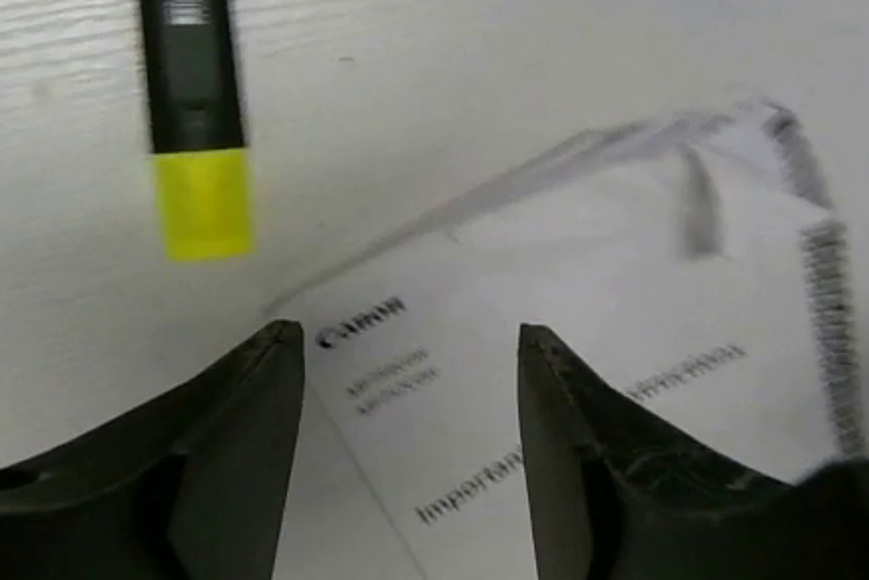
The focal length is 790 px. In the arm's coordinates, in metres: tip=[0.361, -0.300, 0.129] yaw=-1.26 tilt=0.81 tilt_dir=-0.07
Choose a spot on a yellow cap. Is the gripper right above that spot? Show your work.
Yellow cap: at (204, 204)
Going straight down, the gripper lands at: (297, 256)
Offset right in the image ≈ -0.030 m
Offset up in the image ≈ 0.018 m
Image right, in the arm's axes = (cos(yaw), sin(yaw)) = (cos(-1.26), sin(-1.26)) = (0.306, -0.952)
Image up, in the arm's axes = (-sin(yaw), cos(yaw)) = (0.952, 0.306)
Move = offset right · image right + offset up · image up = -0.030 · (0.306, -0.952) + 0.018 · (0.952, 0.306) = (0.008, 0.034) m
New position = tip + move = (0.361, -0.300) + (0.008, 0.034) = (0.369, -0.266) m
Distance to move = √(0.008² + 0.034²) = 0.035 m
Lined up (within 0.02 m)? 0.035 ≥ 0.02, so no
